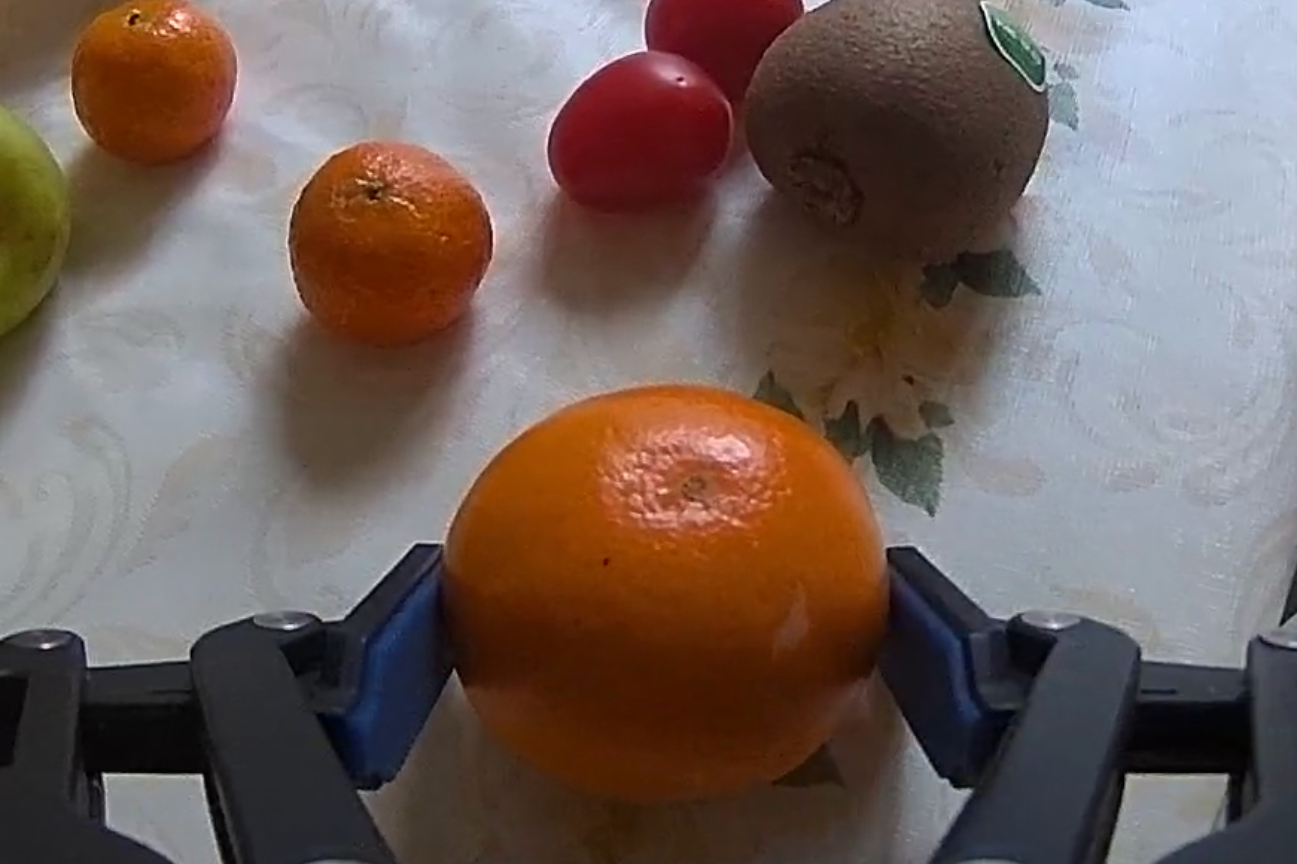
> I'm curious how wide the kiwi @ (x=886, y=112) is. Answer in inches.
1.9
